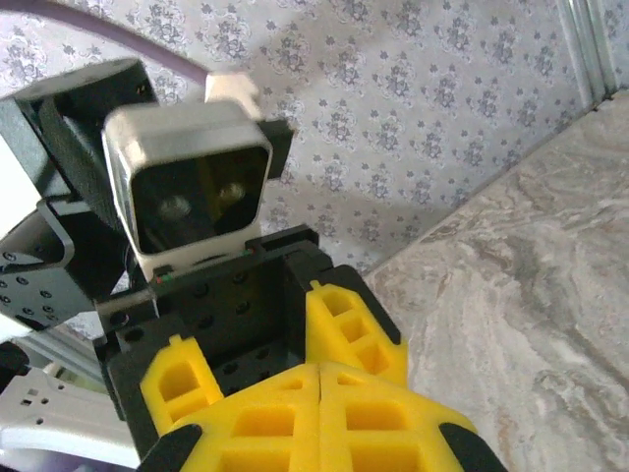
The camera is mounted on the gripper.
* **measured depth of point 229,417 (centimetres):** 6.7
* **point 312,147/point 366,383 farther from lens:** point 312,147
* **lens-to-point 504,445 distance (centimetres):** 37.5
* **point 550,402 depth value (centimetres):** 37.6
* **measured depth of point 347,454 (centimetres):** 5.6
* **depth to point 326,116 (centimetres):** 59.3
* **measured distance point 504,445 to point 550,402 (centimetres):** 6.3
